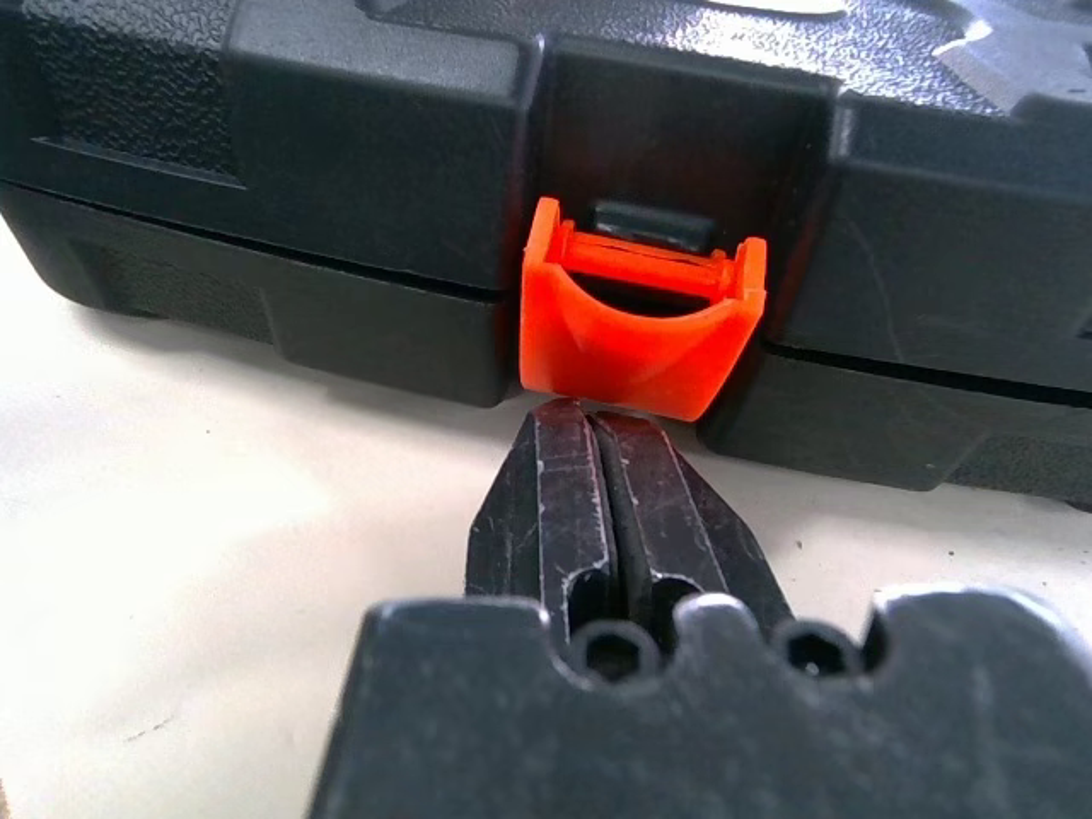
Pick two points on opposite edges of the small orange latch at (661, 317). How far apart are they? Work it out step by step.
Physical size: about 2.8 cm
Endpoints: (522, 291), (749, 334)
Apparent size = sqrt((749 - 522)^2 + (334 - 291)^2) = 231 px
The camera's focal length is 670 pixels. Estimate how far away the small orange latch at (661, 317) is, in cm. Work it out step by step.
Depth = focal length * physical size / apparent size = 670 * 2.8 / 231 = 8.1 cm
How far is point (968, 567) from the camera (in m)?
0.107
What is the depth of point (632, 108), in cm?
8.2
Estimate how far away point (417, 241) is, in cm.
9.1
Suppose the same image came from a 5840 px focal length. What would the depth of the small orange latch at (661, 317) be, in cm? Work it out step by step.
Depth = focal length * physical size / apparent size = 5840 * 2.8 / 231 = 70.8 cm
